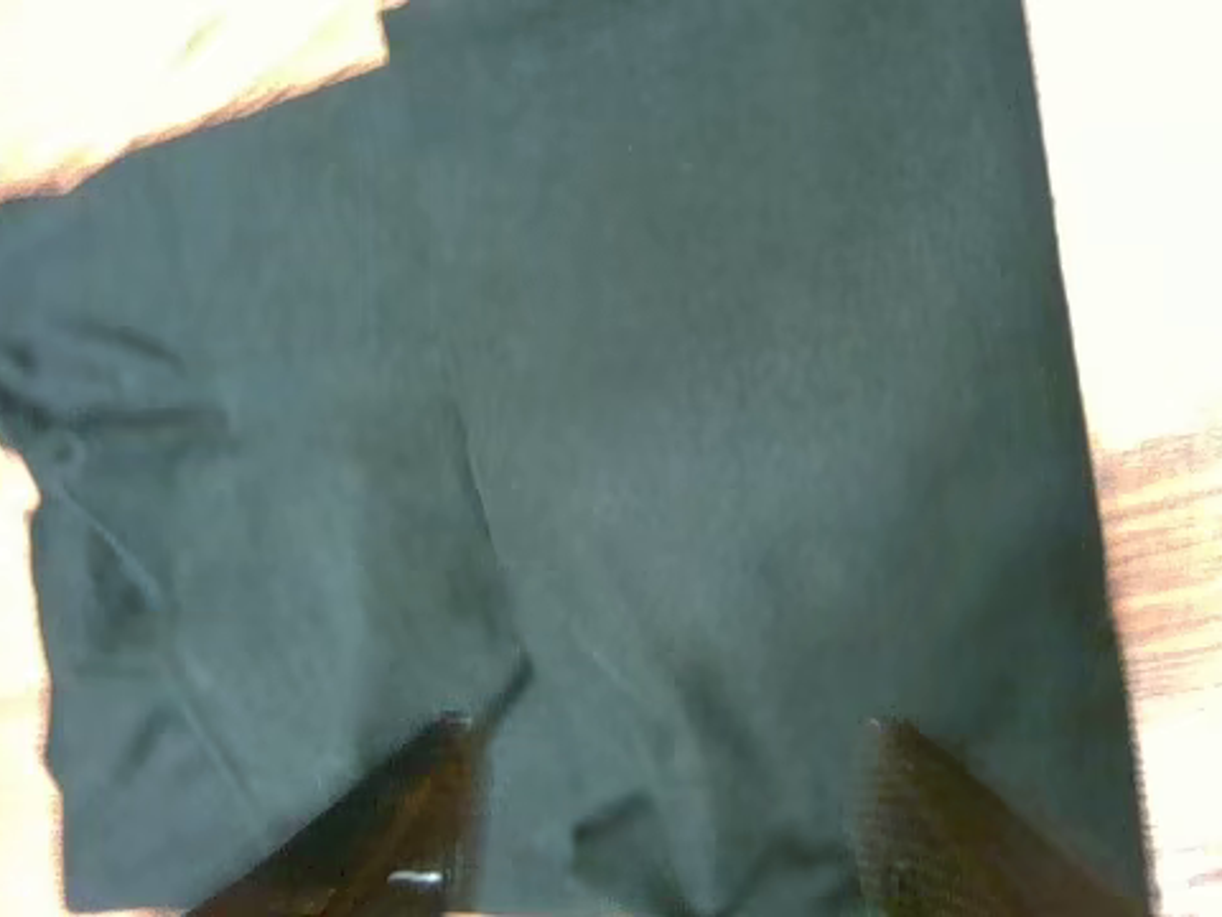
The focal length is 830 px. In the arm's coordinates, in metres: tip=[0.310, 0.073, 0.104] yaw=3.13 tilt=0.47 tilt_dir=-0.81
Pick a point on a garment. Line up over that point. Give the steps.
Garment: at (518, 373)
Spot straight below the gripper: (821, 559)
Offset right in the image ≈ -0.085 m
Offset up in the image ≈ 0.044 m
Image right, in the arm's axes = (cos(yaw), sin(yaw)) = (cos(3.13), sin(3.13)) = (-1.000, 0.012)
Image up, in the arm's axes = (-sin(yaw), cos(yaw)) = (-0.012, -1.000)
Move = offset right × image right + offset up × image up = -0.085 × (-1.000, 0.012) + 0.044 × (-0.012, -1.000) = (0.084, -0.045) m
Goal = tip + move = (0.310, 0.073) + (0.084, -0.045) = (0.394, 0.028) m
Distance to move = √(0.084² + (-0.045)²) = 0.095 m
Already lined up (within 0.02 m)? 0.095 ≥ 0.02, so no
